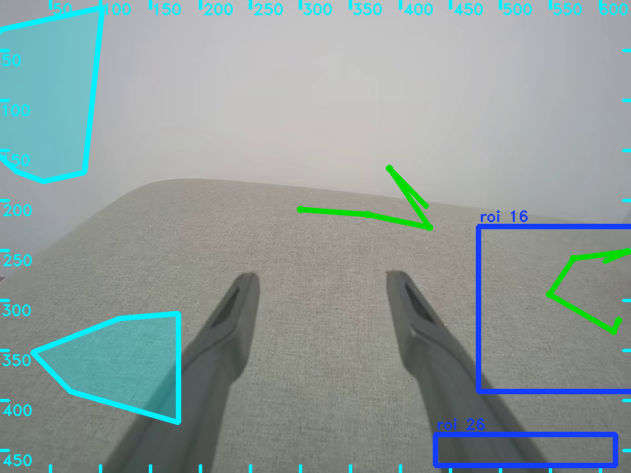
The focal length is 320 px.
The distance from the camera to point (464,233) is 38.5 centimetres.
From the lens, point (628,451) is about 19.5 centimetres away.
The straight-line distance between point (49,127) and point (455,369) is 91.3 centimetres.
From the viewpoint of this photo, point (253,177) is 71.9 centimetres away.
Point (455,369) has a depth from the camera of 6.8 centimetres.
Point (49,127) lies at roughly 69.1 centimetres from the camera.
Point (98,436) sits 18.8 centimetres from the camera.
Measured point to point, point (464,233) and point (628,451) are 24.2 centimetres apart.
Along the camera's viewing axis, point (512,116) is 61.4 centimetres out.
